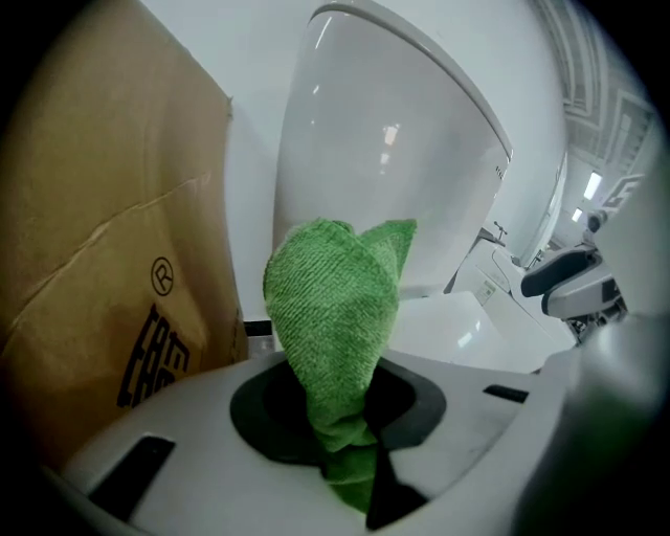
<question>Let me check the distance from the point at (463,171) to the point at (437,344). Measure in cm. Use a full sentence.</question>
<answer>A straight line from the point at (463,171) to the point at (437,344) would be 21.7 cm long.</answer>
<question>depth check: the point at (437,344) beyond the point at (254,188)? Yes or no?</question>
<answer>no</answer>
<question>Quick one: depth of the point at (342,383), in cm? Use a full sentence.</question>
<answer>By my estimate, the point at (342,383) is 5.7 cm from the camera.</answer>
